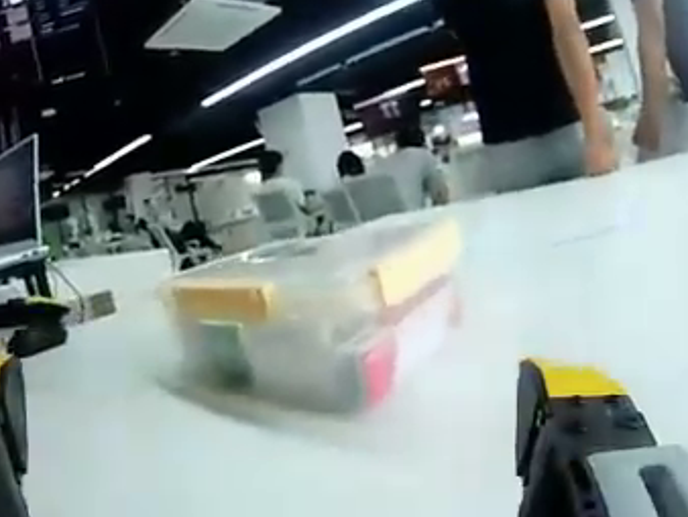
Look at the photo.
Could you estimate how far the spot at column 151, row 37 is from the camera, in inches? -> Around 120.2in
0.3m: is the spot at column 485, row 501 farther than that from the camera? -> No
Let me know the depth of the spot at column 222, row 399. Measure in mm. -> Around 314mm
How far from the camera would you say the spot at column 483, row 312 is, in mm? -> Around 380mm
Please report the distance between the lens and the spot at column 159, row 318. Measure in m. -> Around 0.609m
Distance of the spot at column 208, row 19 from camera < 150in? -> Yes
